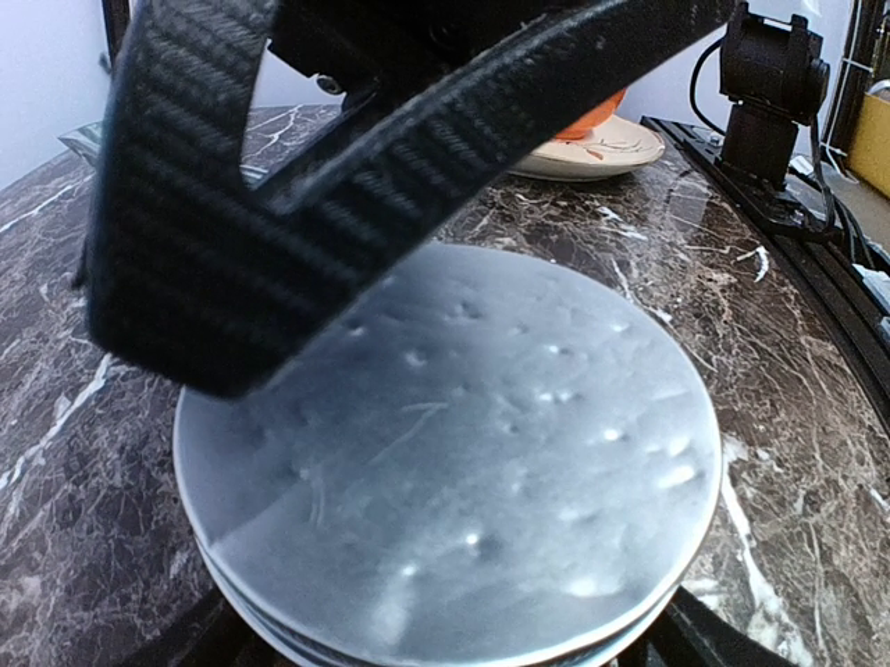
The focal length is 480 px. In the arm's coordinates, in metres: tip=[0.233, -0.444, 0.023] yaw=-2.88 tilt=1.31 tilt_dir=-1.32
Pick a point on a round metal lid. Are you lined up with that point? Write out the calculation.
Round metal lid: at (474, 480)
Going straight down, the gripper lands at: (444, 588)
Gap right in the picture: about 0.002 m
Gap up in the picture: about -0.005 m, ignoring height (the point only appears above the landing spot because of the viewpoint)
Picture right, in the arm's axes = (cos(yaw), sin(yaw)) = (cos(-2.88), sin(-2.88)) = (-0.966, -0.259)
Picture up, in the arm's axes = (-sin(yaw), cos(yaw)) = (0.259, -0.966)
Move = gap right * picture right + gap up * picture up = 0.002 * (-0.966, -0.259) + (-0.005) * (0.259, -0.966) = (-0.003, 0.004) m
New position = tip + move = (0.233, -0.444) + (-0.003, 0.004) = (0.230, -0.440) m
Length of the move = sqrt((-0.003)^2 + 0.004^2) = 0.005 m
Lined up (within 0.02 m)? 0.005 < 0.02, so yes
